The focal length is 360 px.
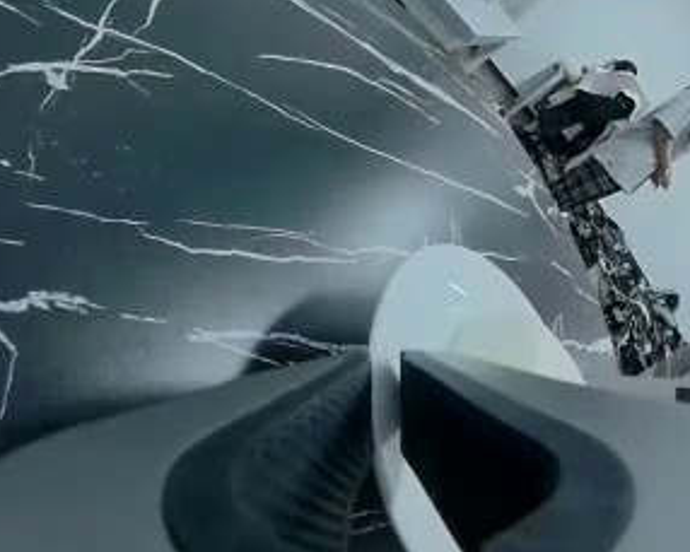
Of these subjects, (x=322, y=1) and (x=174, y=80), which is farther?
(x=322, y=1)

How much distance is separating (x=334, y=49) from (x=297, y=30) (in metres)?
0.038

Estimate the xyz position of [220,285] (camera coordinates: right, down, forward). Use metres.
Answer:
(-0.051, 0.005, 0.152)

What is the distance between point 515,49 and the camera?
3.333 metres

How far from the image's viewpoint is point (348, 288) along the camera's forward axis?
7.56 inches

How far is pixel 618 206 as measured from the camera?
3697 mm

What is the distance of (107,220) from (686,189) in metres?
5.176

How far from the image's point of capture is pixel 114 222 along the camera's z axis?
0.132 meters

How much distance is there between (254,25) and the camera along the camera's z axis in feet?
0.732

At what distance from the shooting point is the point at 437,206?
0.901ft

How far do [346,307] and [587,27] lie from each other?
4525mm

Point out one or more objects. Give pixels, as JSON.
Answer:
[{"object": "plate", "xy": [447, 321]}]

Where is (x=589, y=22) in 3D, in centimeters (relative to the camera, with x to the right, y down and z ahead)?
(264.6, -262.6, 276.0)

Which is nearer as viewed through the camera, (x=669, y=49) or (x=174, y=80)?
(x=174, y=80)

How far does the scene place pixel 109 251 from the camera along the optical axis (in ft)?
0.421

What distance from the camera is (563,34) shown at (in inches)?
117.18

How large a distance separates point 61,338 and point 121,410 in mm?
30

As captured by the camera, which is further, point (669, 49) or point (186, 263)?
point (669, 49)
